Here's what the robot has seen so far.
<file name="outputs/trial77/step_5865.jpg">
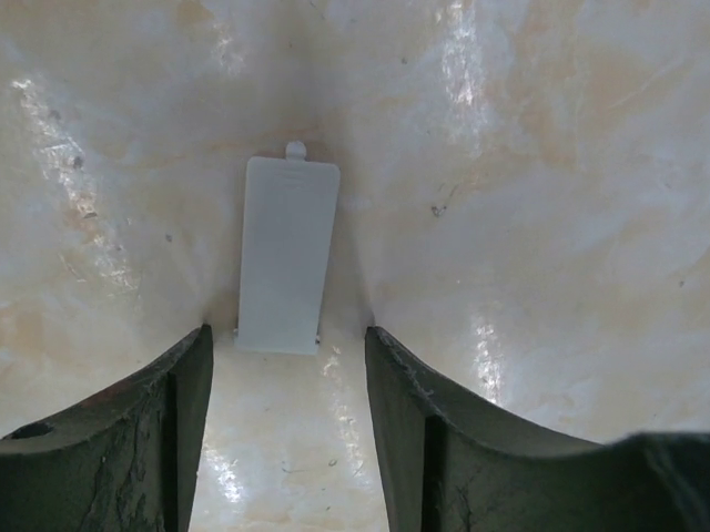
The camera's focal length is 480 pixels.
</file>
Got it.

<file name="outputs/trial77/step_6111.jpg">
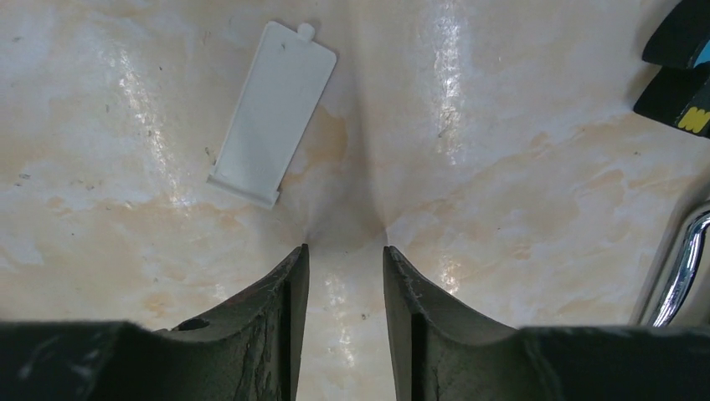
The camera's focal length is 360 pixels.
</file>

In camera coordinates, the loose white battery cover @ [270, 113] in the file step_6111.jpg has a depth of 12 centimetres.
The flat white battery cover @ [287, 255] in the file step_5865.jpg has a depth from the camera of 14 centimetres.
